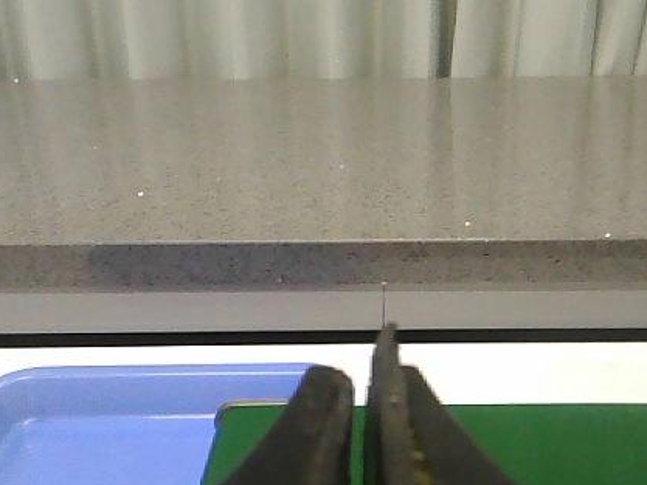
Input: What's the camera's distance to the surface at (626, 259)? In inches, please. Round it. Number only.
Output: 23
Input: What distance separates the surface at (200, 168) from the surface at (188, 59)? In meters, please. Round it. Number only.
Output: 0.49
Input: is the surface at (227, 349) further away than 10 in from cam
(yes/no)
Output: Yes
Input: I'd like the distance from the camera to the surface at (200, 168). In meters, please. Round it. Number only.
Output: 0.79
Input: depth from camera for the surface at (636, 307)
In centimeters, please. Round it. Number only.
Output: 62
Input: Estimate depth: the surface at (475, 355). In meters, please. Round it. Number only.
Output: 0.62
